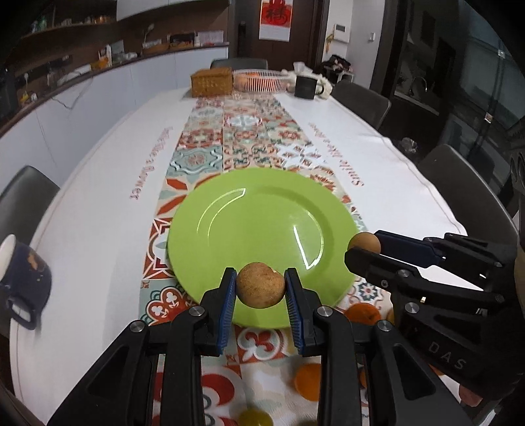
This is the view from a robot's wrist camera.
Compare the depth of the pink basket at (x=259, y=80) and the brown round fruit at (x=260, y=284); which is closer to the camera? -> The brown round fruit.
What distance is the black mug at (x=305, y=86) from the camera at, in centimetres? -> 64.9 centimetres.
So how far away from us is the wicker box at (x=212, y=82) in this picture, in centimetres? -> 61.2 centimetres.
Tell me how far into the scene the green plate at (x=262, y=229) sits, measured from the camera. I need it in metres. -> 0.240 metres.
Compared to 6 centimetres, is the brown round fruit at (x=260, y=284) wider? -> No.
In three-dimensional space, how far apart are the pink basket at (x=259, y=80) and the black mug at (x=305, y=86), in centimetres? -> 18.6 centimetres.
